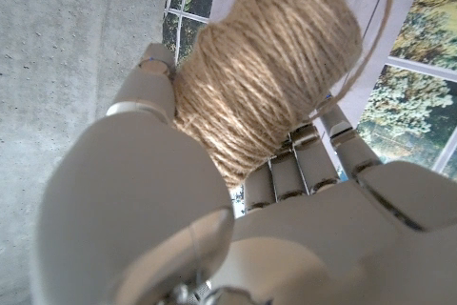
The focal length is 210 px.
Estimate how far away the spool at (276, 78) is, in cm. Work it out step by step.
True size ≈ 5.7 cm
Edges: (214, 22), (311, 110)
Apparent size = √((311 - 214)² + (110 - 22)²) = 131 px
Distance = focal length · true size / apparent size = 210 · 5.7 / 131 = 9.1 cm
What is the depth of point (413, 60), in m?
0.30
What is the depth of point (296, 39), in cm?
8.5
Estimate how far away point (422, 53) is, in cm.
29.6
